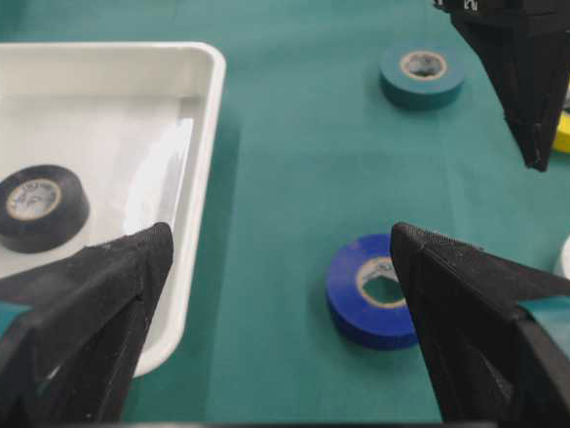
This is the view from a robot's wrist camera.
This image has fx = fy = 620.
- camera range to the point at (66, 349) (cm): 10.1
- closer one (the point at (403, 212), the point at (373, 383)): point at (373, 383)
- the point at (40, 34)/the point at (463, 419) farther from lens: point at (40, 34)
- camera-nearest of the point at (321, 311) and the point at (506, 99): point at (506, 99)
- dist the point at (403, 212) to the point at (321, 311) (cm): 10.2
